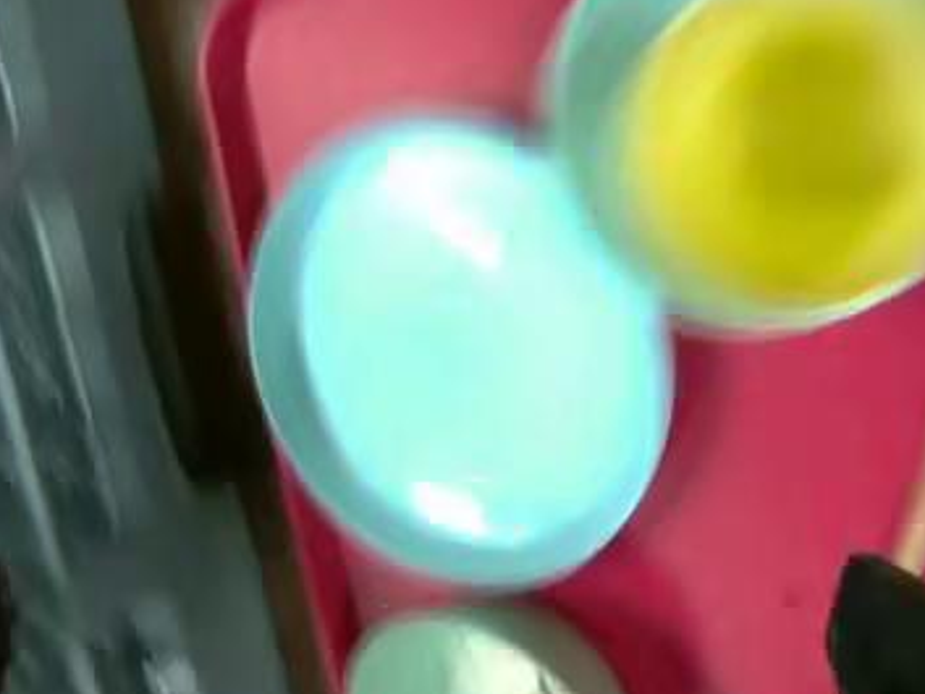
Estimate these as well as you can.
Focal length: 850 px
### Which side of the jaws is the red tray at (391, 19) on in the picture, left or right?
Left.

### Should the gripper move down or up in the image to stay away from the red tray at (391, 19)?
Down.

